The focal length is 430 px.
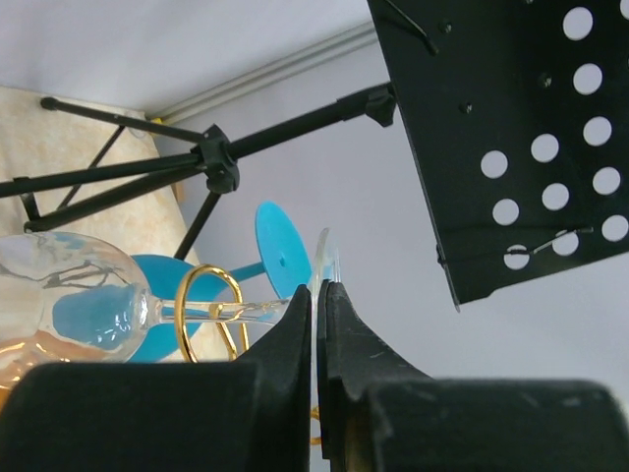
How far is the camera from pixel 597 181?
1.162ft

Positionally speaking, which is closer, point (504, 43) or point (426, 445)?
point (426, 445)

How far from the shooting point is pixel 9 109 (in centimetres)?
52.5

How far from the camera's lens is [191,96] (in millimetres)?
830

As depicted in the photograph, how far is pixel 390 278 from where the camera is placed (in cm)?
85.2

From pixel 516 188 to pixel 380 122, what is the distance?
13.0cm

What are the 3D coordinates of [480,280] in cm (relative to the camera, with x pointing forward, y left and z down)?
(37.9, -14.9, 4.0)

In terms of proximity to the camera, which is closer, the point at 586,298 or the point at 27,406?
the point at 27,406

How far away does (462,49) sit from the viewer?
0.337m

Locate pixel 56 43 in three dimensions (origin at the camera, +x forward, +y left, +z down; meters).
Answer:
(0.484, 0.294, -0.219)

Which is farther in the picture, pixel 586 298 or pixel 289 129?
pixel 586 298

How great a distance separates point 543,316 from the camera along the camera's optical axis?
2.627ft

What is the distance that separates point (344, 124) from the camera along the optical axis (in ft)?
2.683

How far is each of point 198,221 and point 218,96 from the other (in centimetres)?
45.0

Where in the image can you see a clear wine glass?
(36, 305)

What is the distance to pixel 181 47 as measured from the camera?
61.0 centimetres

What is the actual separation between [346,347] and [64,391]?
6.2cm

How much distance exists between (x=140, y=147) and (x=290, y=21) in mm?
351
